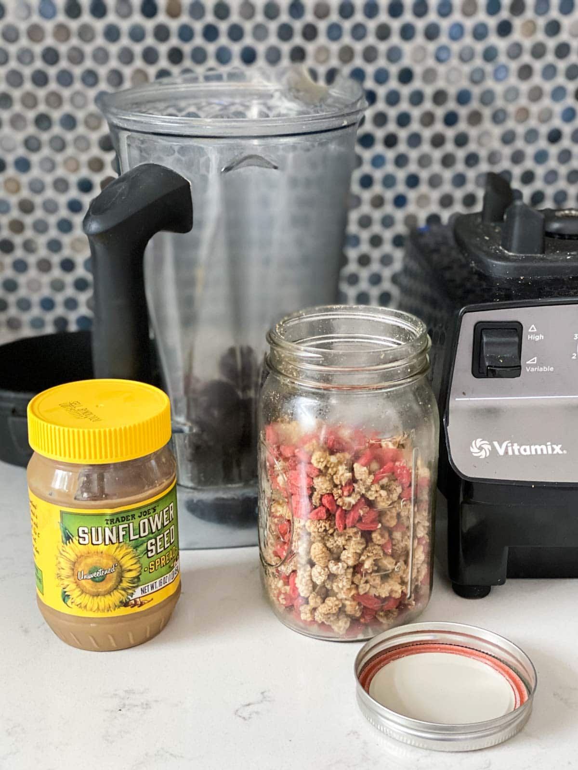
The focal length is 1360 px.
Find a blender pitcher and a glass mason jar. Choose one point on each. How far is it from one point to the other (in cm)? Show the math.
Blender pitcher: pixel (236, 256), depth ≈ 79.8 cm
Glass mason jar: pixel (347, 469), depth ≈ 70.0 cm
Difference across the image ≈ 13.4 cm
Depth difference = 79.8 − 70.0 = 9.8 cm
Distance = √(difference across the image² + depth difference²) = √(13.4² + 9.8²) = 16.6 cm
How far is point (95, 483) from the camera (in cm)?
68.6
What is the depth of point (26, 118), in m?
0.958
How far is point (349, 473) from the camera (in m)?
0.700
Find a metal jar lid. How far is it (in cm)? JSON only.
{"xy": [445, 686], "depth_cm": 68.6}
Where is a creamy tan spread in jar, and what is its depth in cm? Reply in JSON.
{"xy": [104, 511], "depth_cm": 68.2}
